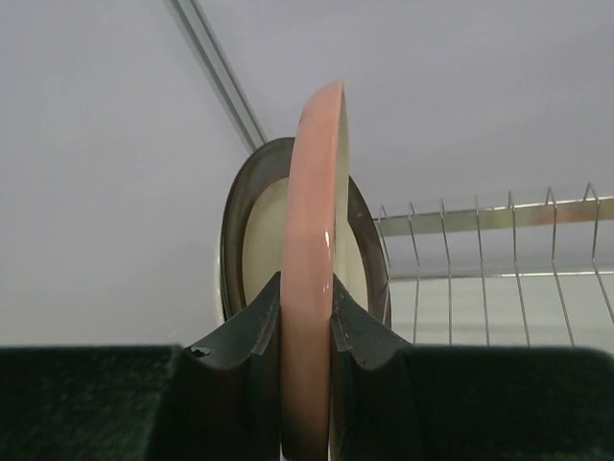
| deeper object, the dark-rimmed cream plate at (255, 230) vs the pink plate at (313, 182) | dark-rimmed cream plate |
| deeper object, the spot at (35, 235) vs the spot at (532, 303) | spot at (532, 303) |
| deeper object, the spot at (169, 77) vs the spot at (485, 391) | spot at (169, 77) |
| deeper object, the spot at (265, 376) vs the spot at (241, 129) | spot at (241, 129) |
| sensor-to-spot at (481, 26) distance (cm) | 44 |
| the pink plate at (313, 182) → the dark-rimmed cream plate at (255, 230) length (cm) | 14 |
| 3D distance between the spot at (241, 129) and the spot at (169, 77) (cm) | 14 |
